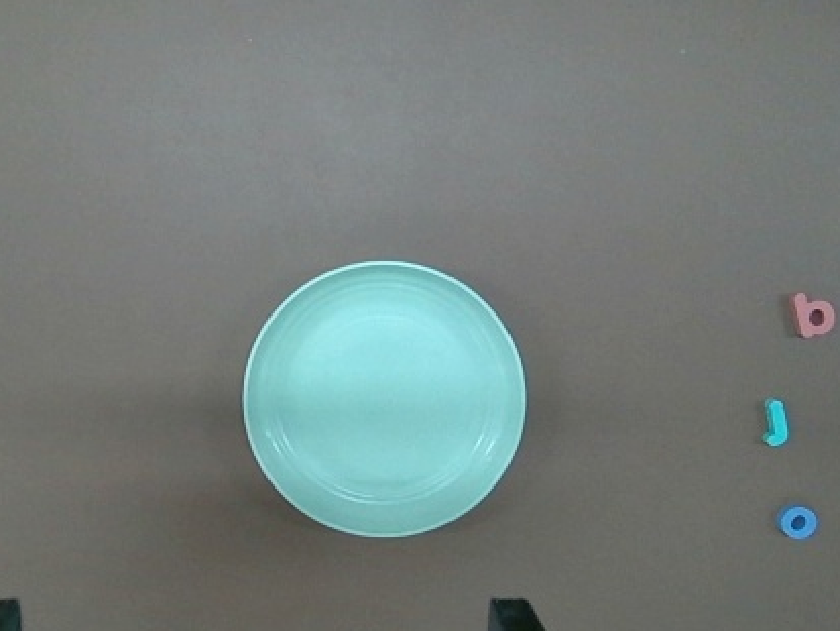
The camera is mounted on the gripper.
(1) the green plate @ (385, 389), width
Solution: 0.195 metres
